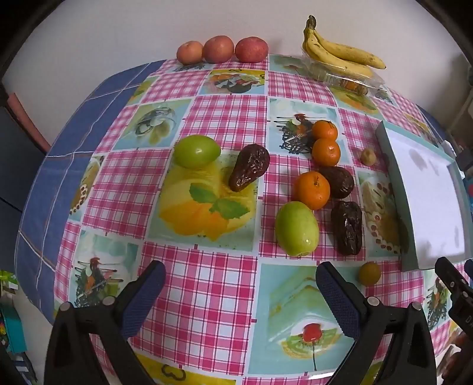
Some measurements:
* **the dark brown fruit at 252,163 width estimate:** 3.1 cm.
